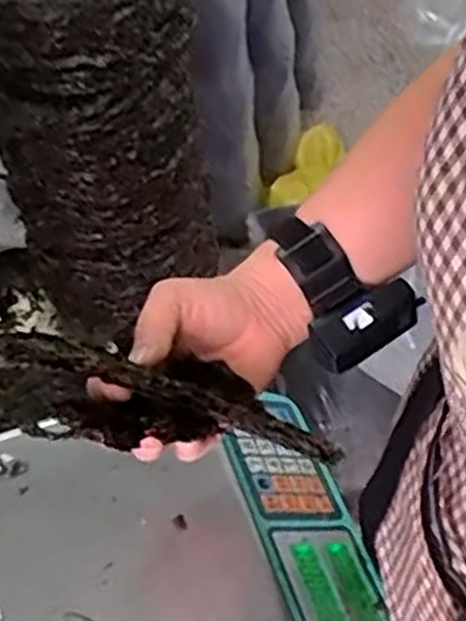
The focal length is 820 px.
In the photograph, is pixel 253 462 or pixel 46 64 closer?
pixel 253 462

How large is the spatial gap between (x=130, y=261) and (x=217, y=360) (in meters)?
0.391

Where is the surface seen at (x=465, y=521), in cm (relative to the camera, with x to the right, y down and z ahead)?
(11.7, 10.7, 40.7)

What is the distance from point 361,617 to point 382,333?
0.705 ft

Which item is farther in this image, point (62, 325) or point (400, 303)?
point (62, 325)

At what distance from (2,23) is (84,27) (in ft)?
0.236

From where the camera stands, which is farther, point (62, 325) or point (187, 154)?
point (62, 325)

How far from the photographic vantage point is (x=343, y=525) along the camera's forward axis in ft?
2.080

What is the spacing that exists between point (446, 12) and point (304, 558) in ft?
5.640

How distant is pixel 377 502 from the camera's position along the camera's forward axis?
0.532 metres

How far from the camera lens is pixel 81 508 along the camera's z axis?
0.581m

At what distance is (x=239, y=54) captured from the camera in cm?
151.6

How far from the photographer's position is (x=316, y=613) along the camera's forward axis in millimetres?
553

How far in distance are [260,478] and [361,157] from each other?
10.20 inches

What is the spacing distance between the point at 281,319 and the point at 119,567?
202 mm

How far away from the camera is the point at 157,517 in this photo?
0.568 meters

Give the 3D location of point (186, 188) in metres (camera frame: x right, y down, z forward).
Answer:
(-0.049, -0.127, 0.858)

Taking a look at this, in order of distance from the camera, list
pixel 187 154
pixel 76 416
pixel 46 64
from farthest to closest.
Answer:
pixel 187 154
pixel 46 64
pixel 76 416

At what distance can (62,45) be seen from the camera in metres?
0.699

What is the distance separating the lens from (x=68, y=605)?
53.2cm

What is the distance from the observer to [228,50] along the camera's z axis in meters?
1.452

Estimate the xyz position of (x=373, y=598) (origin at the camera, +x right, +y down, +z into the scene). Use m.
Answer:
(0.103, 0.212, 0.593)

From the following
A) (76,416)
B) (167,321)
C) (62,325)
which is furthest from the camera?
(62,325)
